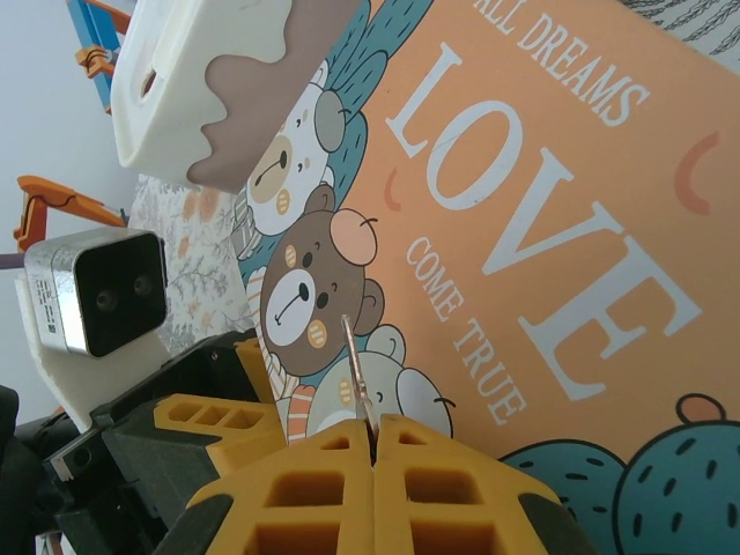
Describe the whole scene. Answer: A yellow gripper reaches over an orange mat printed with cartoon bears, teal plants and white lettering, with a thin metallic object between its jaws. A white box with a brown drip-like pattern sits at the top left. Below it on the left are a silver and black camera module and dark robot parts, with orange parts in the background.
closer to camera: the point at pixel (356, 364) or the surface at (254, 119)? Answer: That would be the point at pixel (356, 364).
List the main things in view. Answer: yellow gripper jaws, thin metallic object, printed mat, white and brown box, camera module, robot parts
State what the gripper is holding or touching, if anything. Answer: The gripper is holding a thin, metallic-looking object between its jaws.
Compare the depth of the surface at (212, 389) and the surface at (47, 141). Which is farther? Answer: The surface at (47, 141) is further away.
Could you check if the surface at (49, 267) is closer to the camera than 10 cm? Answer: no
